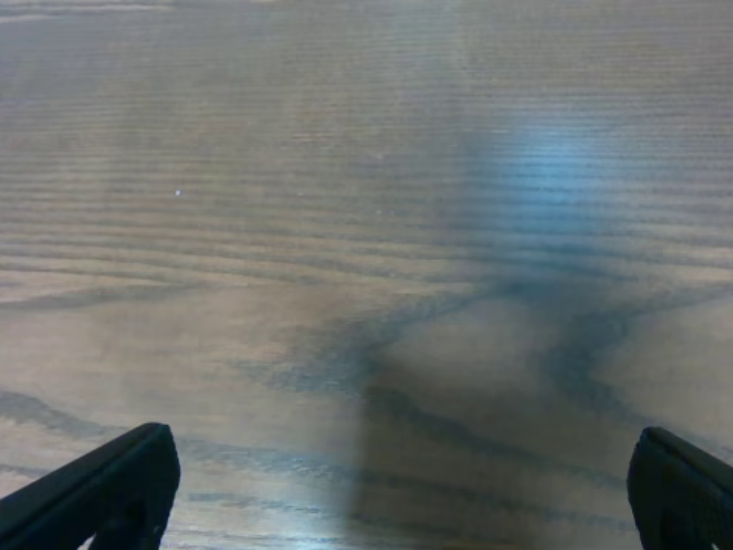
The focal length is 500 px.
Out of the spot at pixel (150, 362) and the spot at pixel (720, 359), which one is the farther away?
the spot at pixel (150, 362)

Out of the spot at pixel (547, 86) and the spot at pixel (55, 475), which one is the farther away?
the spot at pixel (547, 86)

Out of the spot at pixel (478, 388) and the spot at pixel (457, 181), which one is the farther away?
the spot at pixel (457, 181)

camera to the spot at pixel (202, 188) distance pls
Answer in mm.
approximately 249 mm

